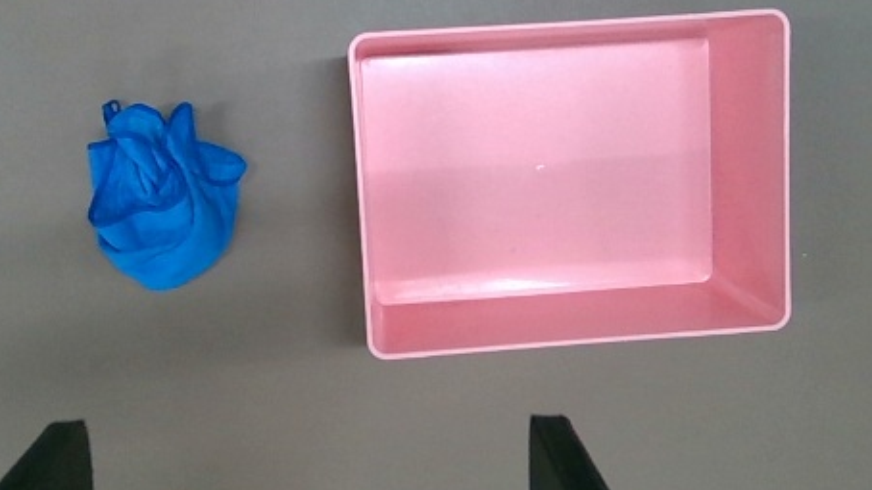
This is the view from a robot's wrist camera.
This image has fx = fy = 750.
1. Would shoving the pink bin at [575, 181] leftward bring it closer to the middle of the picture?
yes
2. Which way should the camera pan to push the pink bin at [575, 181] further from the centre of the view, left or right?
left
